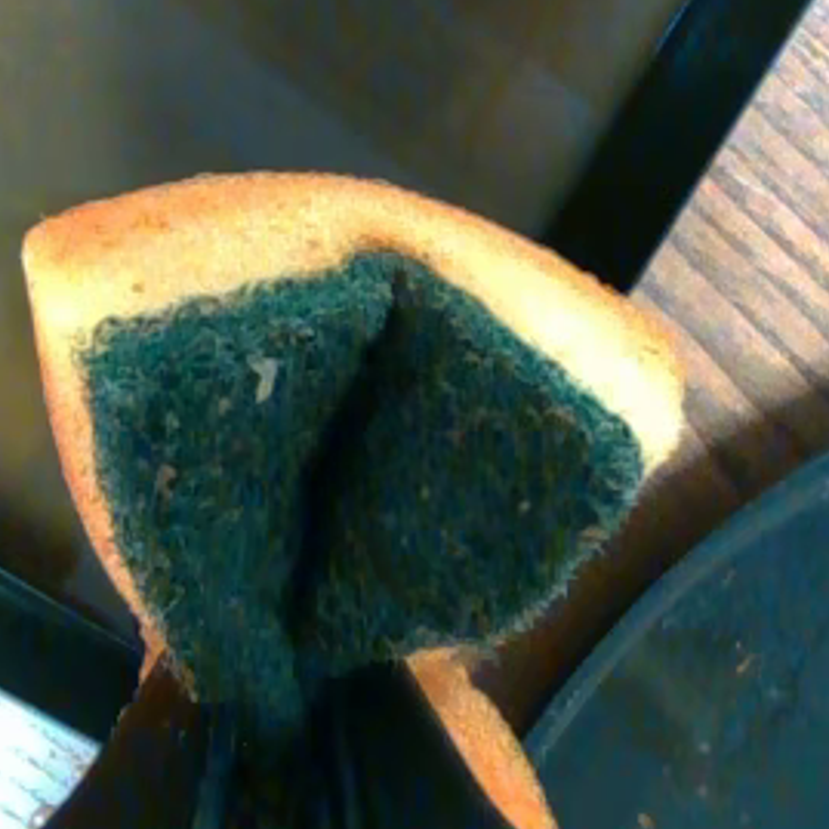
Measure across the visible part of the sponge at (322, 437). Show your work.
Real size ≈ 4.2 cm
Edges: (241, 720), (394, 190)
Size in pixels = √((394 − 241)² + (720 − 190)²) = 552 px
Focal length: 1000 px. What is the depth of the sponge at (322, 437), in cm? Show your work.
Depth = focal length × real size / size in pixels = 1000 × 4.2 / 552 = 7.6 cm
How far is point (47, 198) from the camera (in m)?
0.208
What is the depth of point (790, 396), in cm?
25.0
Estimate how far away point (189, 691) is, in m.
0.072
